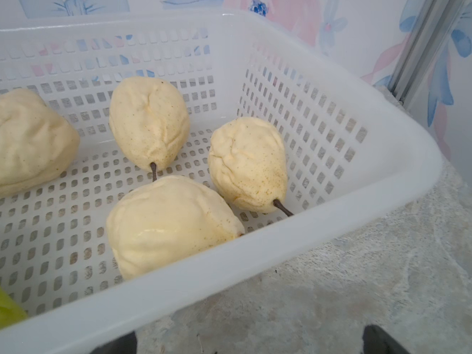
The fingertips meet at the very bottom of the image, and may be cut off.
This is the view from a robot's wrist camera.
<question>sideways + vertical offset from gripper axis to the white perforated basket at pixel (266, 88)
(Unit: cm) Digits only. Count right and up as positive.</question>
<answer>(1.1, 7.6)</answer>
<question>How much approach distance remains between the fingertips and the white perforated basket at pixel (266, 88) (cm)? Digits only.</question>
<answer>19.6</answer>
